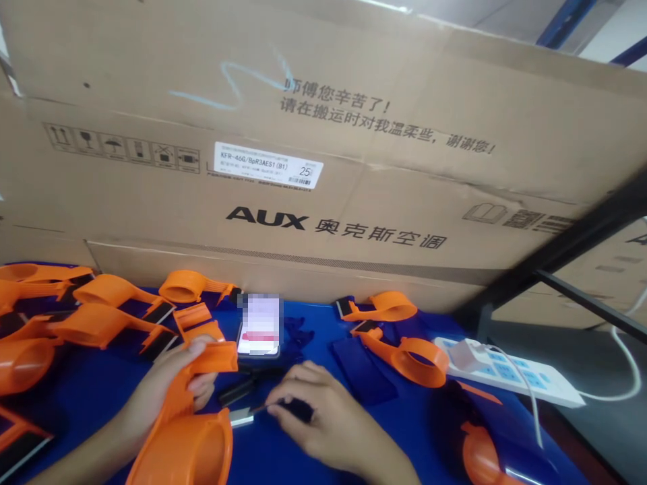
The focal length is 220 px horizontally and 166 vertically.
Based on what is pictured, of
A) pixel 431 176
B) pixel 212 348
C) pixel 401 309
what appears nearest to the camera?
pixel 212 348

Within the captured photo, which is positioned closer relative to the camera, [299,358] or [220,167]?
[220,167]

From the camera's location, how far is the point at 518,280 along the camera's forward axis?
0.504 metres

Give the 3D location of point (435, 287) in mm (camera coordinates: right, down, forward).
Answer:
(242, 133, 527)

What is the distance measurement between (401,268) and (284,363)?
1.044 feet

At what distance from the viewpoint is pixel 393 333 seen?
50.0cm

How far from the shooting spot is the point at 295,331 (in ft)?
1.402

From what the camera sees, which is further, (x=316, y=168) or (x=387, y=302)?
(x=387, y=302)

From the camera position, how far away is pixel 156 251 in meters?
0.356

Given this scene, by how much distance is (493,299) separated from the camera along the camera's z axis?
0.549 m

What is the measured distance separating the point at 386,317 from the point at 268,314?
25.8cm

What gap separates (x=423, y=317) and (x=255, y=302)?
0.395 m

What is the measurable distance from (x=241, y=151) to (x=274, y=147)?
0.140 feet

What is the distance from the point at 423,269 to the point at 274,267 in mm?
309

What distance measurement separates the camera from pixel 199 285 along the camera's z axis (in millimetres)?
407

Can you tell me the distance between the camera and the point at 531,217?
1.358 ft

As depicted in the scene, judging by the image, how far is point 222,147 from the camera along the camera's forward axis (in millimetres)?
255

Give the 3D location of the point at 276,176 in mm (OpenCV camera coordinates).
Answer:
(-68, -124, 296)

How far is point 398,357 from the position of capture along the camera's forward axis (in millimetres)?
415

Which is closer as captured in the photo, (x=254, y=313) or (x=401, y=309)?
(x=254, y=313)

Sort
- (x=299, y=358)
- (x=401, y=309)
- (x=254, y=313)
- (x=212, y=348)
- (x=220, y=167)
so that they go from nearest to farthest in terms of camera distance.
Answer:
1. (x=212, y=348)
2. (x=220, y=167)
3. (x=299, y=358)
4. (x=254, y=313)
5. (x=401, y=309)

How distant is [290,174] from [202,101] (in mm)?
146

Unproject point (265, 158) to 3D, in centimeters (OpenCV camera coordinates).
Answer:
(-7.9, -14.8, 27.5)
